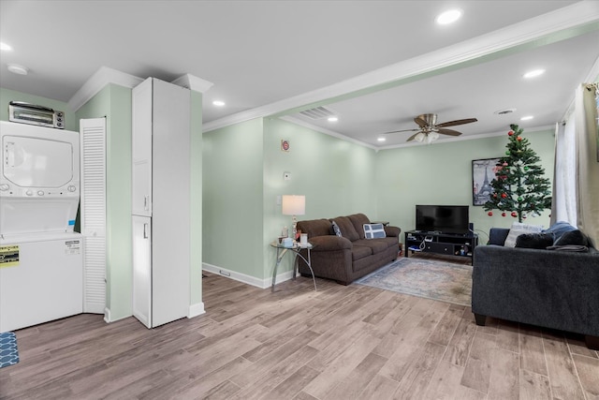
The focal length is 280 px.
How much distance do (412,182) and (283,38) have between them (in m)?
5.28

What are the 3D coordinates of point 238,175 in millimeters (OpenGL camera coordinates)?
(-952, 378, -4387)

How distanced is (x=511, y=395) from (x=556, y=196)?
386 centimetres

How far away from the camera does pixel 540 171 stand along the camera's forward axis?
4.81 m

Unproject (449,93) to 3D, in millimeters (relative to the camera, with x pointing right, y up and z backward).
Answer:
(1881, 1336, -3537)

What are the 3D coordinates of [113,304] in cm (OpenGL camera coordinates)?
(-193, -109, -294)

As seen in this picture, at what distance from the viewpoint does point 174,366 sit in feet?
7.06

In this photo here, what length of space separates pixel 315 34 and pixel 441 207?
4.93m

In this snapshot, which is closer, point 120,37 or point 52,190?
point 120,37

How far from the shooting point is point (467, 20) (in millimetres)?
2074

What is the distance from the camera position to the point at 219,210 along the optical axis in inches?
184

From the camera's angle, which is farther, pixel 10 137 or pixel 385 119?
pixel 385 119

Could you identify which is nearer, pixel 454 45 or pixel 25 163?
pixel 454 45

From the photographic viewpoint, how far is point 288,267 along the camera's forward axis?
452cm

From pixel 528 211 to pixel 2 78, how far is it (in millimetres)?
7473

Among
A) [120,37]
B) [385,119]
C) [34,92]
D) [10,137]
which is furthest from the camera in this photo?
[385,119]

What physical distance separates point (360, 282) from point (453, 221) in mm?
2854

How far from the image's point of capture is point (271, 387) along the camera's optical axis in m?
1.91

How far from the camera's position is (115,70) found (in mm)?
2816

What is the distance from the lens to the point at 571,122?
12.7ft

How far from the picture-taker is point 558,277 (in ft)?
8.10

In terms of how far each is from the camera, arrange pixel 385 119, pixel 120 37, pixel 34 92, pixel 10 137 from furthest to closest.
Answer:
pixel 385 119
pixel 34 92
pixel 10 137
pixel 120 37

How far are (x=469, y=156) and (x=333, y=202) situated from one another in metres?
3.06
